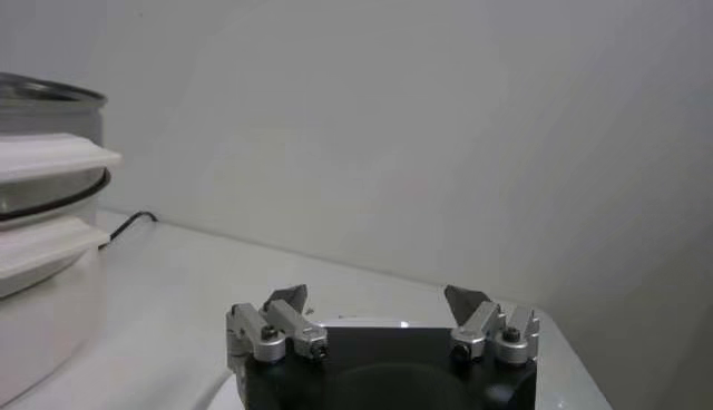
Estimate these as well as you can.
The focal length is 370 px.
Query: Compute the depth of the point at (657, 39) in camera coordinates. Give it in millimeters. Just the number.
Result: 455
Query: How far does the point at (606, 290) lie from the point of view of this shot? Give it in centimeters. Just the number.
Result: 54.2
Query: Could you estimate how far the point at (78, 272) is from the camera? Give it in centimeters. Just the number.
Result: 29.9
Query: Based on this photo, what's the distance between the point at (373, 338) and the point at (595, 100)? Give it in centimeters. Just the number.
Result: 48.7
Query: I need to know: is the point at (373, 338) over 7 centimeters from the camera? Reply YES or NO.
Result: YES.
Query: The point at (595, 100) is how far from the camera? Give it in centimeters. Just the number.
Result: 48.2
